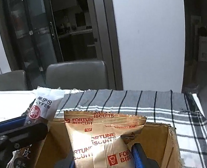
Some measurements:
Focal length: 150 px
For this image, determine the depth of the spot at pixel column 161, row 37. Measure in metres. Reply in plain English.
The depth at the spot at pixel column 161, row 37 is 1.15 meters.

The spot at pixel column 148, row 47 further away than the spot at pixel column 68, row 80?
yep

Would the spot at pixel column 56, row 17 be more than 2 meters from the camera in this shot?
yep

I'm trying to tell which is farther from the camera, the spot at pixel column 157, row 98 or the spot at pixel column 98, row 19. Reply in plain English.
Comparing the spot at pixel column 98, row 19 and the spot at pixel column 157, row 98, the more distant object is the spot at pixel column 98, row 19.

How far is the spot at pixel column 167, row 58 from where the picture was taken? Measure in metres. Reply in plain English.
The photo places the spot at pixel column 167, row 58 at a depth of 1.22 meters.

